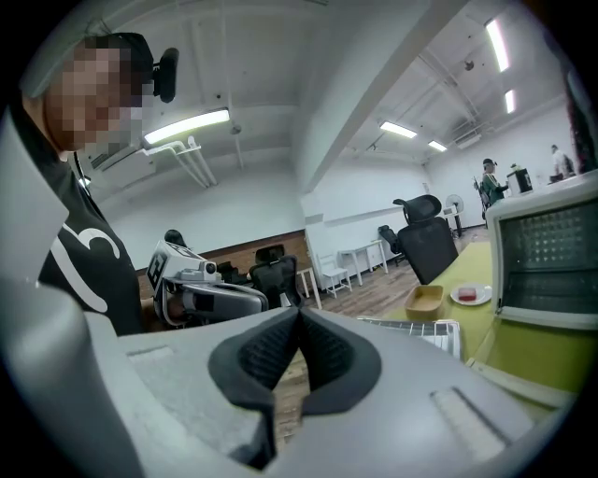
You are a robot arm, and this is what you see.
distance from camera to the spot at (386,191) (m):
3.51
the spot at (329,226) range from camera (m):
3.02
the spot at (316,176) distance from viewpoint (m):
2.31
